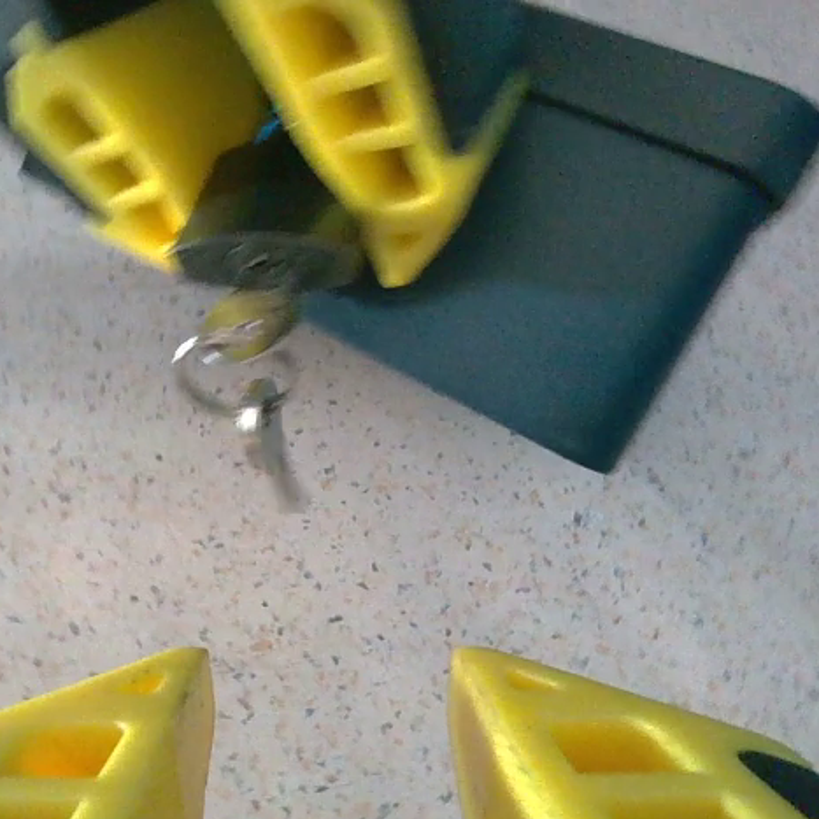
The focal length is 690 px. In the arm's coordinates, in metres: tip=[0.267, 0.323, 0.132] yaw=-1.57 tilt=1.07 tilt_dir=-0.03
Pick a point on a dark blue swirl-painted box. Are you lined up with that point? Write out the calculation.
Dark blue swirl-painted box: pixel (598, 263)
Spot straight below the gripper: (312, 795)
Offset right in the image ≈ 0.050 m
Offset up in the image ≈ 0.072 m
Image right, in the arm's axes = (cos(yaw), sin(yaw)) = (cos(-1.57), sin(-1.57)) = (0.001, -1.000)
Image up, in the arm's axes = (-sin(yaw), cos(yaw)) = (1.000, 0.001)
Move = offset right * image right + offset up * image up = 0.050 * (0.001, -1.000) + 0.072 * (1.000, 0.001) = (0.072, -0.050) m
Goal = tip + move = (0.267, 0.323) + (0.072, -0.050) = (0.339, 0.273) m
Distance to move = sqrt(0.072^2 + (-0.050)^2) = 0.088 m
Lined up (within 0.02 m)? 0.088 >= 0.02, so no
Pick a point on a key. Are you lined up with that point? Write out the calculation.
Key: pixel (244, 320)
Spot straight below the gripper: (312, 795)
Offset right in the image ≈ -0.014 m
Offset up in the image ≈ 0.058 m
Image right, in the arm's axes = (cos(yaw), sin(yaw)) = (cos(-1.57), sin(-1.57)) = (0.001, -1.000)
Image up, in the arm's axes = (-sin(yaw), cos(yaw)) = (1.000, 0.001)
Move = offset right * image right + offset up * image up = -0.014 * (0.001, -1.000) + 0.058 * (1.000, 0.001) = (0.058, 0.014) m
Goal = tip + move = (0.267, 0.323) + (0.058, 0.014) = (0.325, 0.337) m
Distance to move = sqrt(0.058^2 + 0.014^2) = 0.060 m
Lined up (within 0.02 m)? 0.060 >= 0.02, so no
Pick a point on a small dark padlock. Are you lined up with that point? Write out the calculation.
Small dark padlock: pixel (267, 227)
Spot straight below the gripper: (312, 795)
Offset right in the image ≈ -0.010 m
Offset up in the image ≈ 0.066 m
Image right, in the arm's axes = (cos(yaw), sin(yaw)) = (cos(-1.57), sin(-1.57)) = (0.001, -1.000)
Image up, in the arm's axes = (-sin(yaw), cos(yaw)) = (1.000, 0.001)
Move = offset right * image right + offset up * image up = -0.010 * (0.001, -1.000) + 0.066 * (1.000, 0.001) = (0.066, 0.010) m
Goal = tip + move = (0.267, 0.323) + (0.066, 0.010) = (0.333, 0.333) m
Distance to move = sqrt(0.066^2 + 0.010^2) = 0.067 m
Lined up (within 0.02 m)? 0.067 >= 0.02, so no
